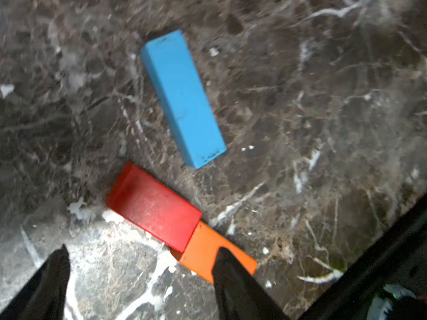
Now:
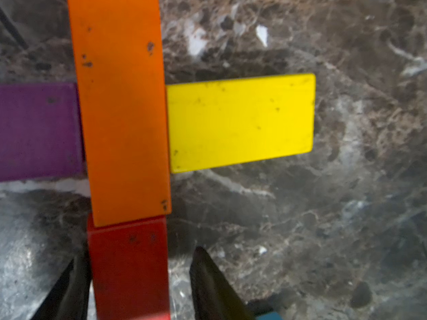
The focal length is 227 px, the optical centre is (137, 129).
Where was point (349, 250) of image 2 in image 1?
out of view
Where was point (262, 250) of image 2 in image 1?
out of view
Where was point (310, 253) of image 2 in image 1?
out of view
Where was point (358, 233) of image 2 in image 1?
out of view
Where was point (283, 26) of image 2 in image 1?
out of view
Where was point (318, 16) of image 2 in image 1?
out of view
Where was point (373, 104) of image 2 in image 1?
out of view
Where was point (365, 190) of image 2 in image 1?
out of view
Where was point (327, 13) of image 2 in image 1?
out of view
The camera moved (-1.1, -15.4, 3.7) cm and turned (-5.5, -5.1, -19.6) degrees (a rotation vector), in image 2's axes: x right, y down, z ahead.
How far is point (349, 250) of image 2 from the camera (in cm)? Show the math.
In image 1: out of view, so can't triangulate
Estimated depth ≈ 12.5 cm
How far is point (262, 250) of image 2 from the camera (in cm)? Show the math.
In image 1: out of view, so can't triangulate
Estimated depth ≈ 11.4 cm
